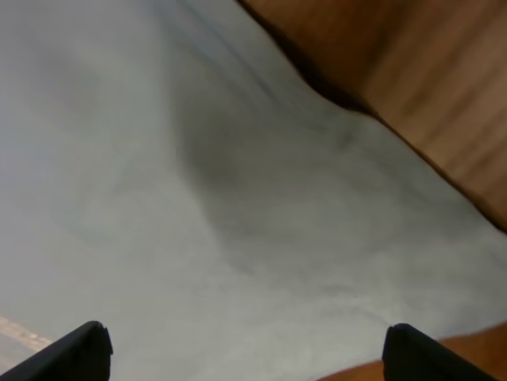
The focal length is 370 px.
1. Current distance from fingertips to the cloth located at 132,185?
Around 84 mm, I'd say.
